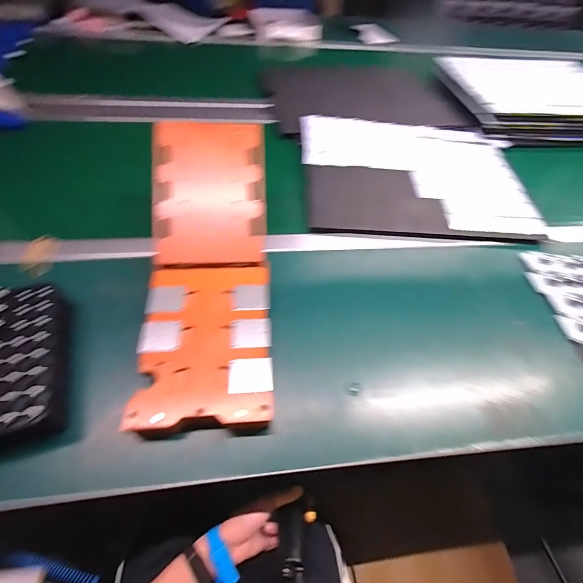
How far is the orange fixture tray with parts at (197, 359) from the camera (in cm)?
45.5
